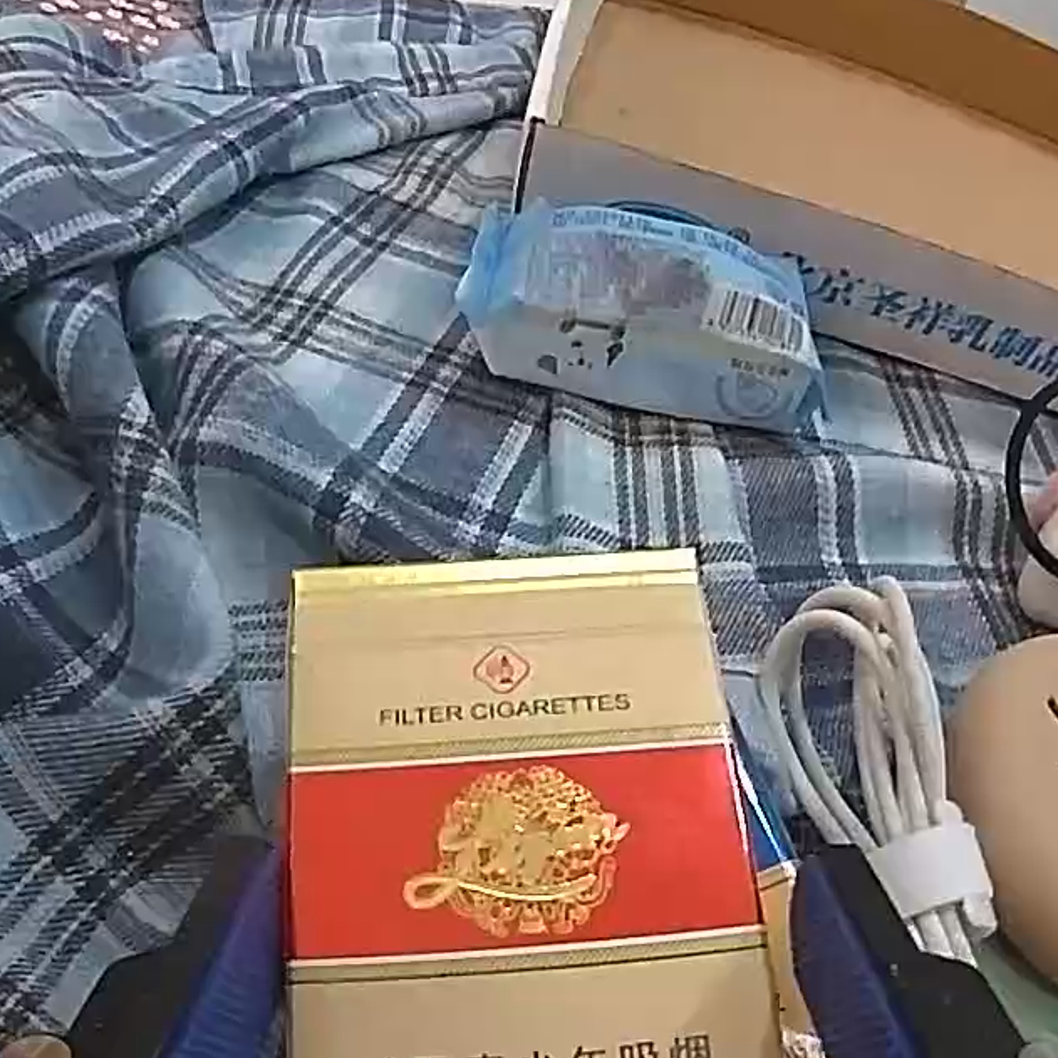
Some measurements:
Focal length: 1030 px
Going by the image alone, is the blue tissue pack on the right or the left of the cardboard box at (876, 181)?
left

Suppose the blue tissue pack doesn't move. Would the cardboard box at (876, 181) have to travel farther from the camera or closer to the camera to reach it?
closer

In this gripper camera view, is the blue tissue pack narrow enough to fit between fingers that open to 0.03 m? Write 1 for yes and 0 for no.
0

